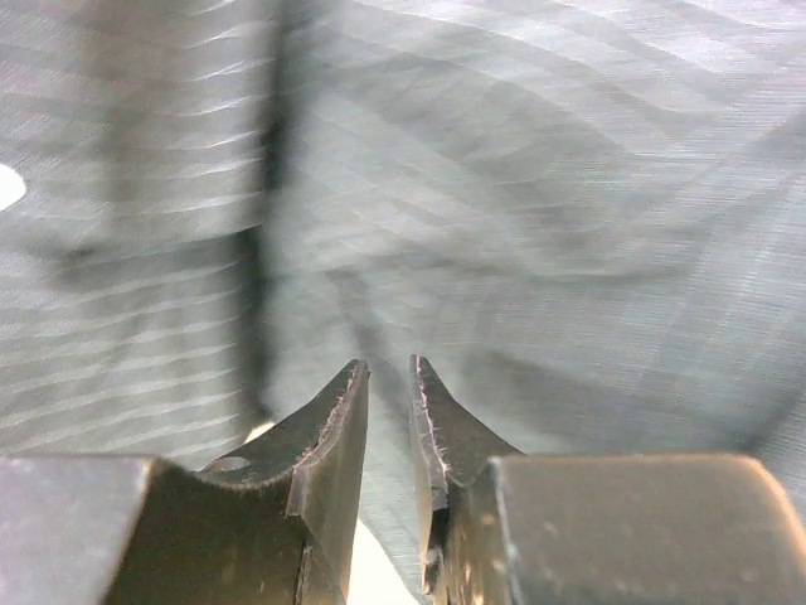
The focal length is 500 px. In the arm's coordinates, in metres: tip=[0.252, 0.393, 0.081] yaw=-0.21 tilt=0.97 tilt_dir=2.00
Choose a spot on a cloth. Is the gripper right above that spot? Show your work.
Cloth: at (530, 188)
Spot straight below the gripper: (464, 342)
Error right in the image ≈ 0.027 m
Error up in the image ≈ 0.053 m
Image right, in the arm's axes = (cos(yaw), sin(yaw)) = (cos(-0.21), sin(-0.21)) = (0.978, -0.208)
Image up, in the arm's axes = (-sin(yaw), cos(yaw)) = (0.208, 0.978)
Move = error right × image right + error up × image up = 0.027 × (0.978, -0.208) + 0.053 × (0.208, 0.978) = (0.037, 0.046) m
Goal = tip + move = (0.252, 0.393) + (0.037, 0.046) = (0.289, 0.439) m
Distance to move = √(0.037² + 0.046²) = 0.059 m
Lined up (within 0.02 m)? 0.059 ≥ 0.02, so no
